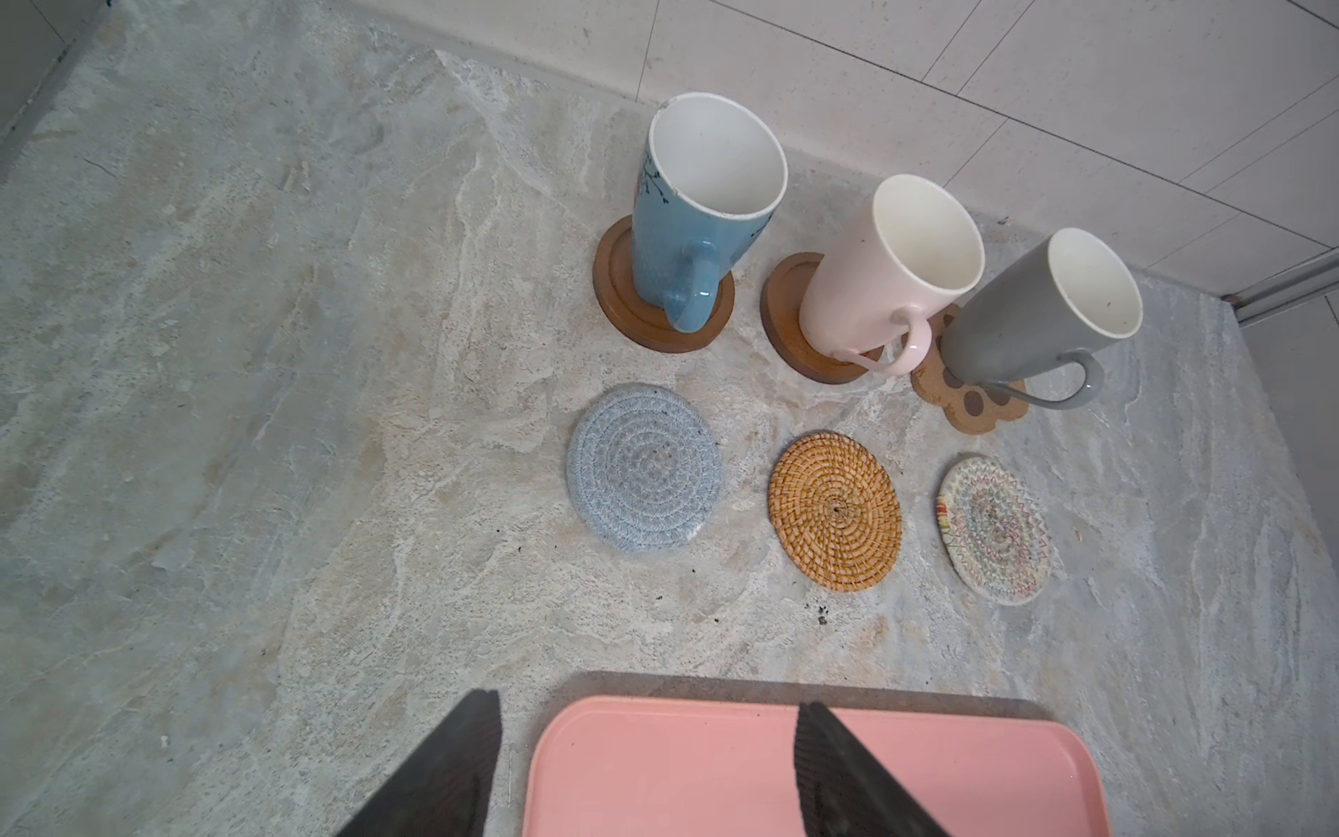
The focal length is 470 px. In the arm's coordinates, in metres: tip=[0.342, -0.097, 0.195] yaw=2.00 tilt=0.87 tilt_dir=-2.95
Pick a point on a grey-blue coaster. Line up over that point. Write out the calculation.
Grey-blue coaster: at (644, 468)
Where the gripper would land: (553, 669)
Offset right in the picture ≈ 0.051 m
Offset up in the picture ≈ 0.112 m
Picture right, in the arm's axes = (cos(yaw), sin(yaw)) = (cos(2.00), sin(2.00)) = (-0.416, 0.909)
Picture up, in the arm's axes = (-sin(yaw), cos(yaw)) = (-0.909, -0.416)
Move = offset right × picture right + offset up × picture up = 0.051 × (-0.416, 0.909) + 0.112 × (-0.909, -0.416) = (-0.123, 0.000) m
Goal = tip + move = (0.342, -0.097) + (-0.123, 0.000) = (0.219, -0.097) m
Length of the move = √((-0.123)² + 0.000²) = 0.123 m
Already lined up (within 0.02 m)? 0.123 ≥ 0.02, so no
